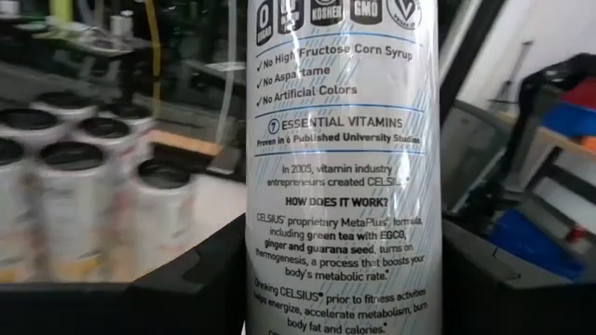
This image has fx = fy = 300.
Query: Need depth of the white canned beverage from the camera.
A: 1.5 inches
B: 2.7 inches
Result: B
Query: Am I supposed to move up or down in my camera frame to point at the white canned beverage?
A: down
B: up
Result: B
